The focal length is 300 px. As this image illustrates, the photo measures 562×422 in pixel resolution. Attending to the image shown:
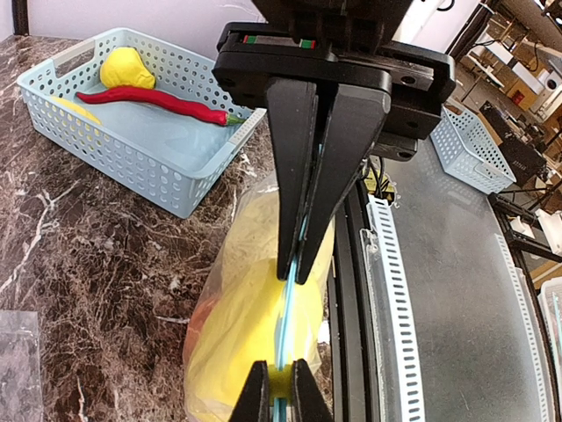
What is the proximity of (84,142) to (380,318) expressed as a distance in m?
0.401

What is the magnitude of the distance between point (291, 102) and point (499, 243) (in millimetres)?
668

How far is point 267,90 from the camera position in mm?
106

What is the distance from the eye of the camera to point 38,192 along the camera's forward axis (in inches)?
10.80

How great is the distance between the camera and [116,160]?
0.287 meters

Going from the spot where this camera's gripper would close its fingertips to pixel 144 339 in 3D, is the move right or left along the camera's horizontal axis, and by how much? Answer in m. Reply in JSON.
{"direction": "left", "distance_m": 0.119}

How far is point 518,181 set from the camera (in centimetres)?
288.0

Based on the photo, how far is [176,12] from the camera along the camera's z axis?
1.686 feet

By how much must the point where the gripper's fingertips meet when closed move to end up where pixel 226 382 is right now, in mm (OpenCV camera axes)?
(-23, 23, 28)

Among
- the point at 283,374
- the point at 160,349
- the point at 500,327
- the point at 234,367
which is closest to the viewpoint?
the point at 283,374

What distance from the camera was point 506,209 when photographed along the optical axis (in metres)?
0.627

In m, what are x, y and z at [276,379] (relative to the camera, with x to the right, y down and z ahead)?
(0.001, 0.054, 0.088)

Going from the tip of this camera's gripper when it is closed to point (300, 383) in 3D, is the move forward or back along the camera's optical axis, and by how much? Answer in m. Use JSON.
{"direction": "back", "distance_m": 0.018}

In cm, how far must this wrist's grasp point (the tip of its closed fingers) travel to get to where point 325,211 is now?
6.0

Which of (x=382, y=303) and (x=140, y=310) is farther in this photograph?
(x=382, y=303)

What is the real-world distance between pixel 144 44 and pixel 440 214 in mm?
588

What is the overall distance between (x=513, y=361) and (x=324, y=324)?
1.275 ft

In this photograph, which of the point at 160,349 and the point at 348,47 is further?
the point at 160,349

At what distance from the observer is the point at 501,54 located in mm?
487

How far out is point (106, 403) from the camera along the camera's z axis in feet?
0.633

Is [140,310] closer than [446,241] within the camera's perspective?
Yes

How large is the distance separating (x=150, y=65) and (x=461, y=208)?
2.117ft

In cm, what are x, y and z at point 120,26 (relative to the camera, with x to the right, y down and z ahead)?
(-33.9, -41.1, 52.1)

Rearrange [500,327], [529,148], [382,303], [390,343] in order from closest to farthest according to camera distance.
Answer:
[390,343]
[382,303]
[500,327]
[529,148]

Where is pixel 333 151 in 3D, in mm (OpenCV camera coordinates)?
(21, -22, 105)

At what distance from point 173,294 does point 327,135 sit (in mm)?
232

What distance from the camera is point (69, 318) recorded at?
0.727 ft
